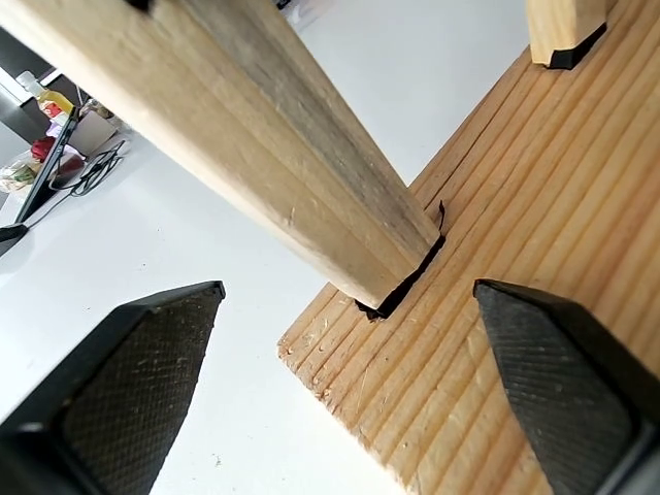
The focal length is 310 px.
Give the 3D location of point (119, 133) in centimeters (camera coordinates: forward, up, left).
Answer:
(71.2, 30.5, 50.2)

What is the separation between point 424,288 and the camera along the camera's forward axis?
0.117 m

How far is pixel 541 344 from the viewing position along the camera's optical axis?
0.066 meters

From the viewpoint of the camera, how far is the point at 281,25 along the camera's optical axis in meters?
0.069

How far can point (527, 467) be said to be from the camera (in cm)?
8.0

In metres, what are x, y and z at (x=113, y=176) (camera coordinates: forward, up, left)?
(0.518, 0.150, 0.374)

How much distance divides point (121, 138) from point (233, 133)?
79.3 cm

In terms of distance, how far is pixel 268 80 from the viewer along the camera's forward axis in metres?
0.069

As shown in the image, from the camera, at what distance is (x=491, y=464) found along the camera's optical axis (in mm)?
83

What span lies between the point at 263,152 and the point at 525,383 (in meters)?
0.081

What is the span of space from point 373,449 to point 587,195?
11.2 centimetres

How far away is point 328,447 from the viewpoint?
0.366 feet

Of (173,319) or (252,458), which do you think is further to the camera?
(252,458)

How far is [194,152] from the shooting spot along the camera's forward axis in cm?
6.6

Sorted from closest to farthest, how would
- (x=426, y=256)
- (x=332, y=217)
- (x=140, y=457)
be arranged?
(x=140, y=457) < (x=332, y=217) < (x=426, y=256)

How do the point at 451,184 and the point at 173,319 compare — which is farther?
the point at 451,184

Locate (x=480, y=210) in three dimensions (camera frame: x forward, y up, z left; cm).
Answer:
(12.3, 2.2, -5.5)

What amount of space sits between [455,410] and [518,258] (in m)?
0.055

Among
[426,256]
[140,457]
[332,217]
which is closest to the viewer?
[140,457]

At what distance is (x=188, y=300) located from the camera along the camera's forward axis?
0.258 ft

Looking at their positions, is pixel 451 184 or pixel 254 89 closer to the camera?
pixel 254 89

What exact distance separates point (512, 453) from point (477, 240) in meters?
0.069

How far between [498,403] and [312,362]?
0.064m
